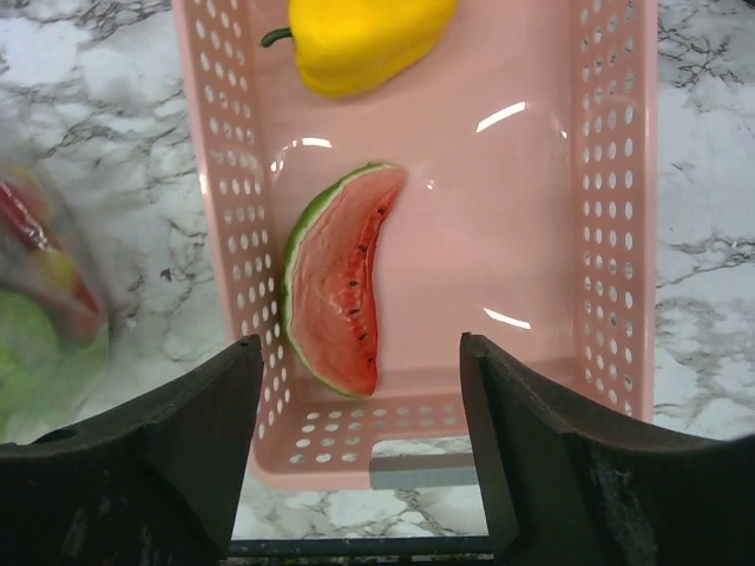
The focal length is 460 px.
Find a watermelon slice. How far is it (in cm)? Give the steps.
Position in the image: (337, 295)
Edge pixels: (322, 382), (352, 172)
Size in pixels = sqrt((352 - 322)^2 + (382 - 172)^2) = 212 px
Actual size: about 12.9 cm
Depth = focal length * actual size / size in pixels = 460 * 12.9 / 212 = 28.0 cm
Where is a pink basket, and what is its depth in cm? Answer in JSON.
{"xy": [614, 177], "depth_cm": 23.5}
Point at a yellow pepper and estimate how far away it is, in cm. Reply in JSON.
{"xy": [360, 35], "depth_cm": 21.7}
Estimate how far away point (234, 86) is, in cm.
25.4
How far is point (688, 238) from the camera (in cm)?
29.1
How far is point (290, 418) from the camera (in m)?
0.296
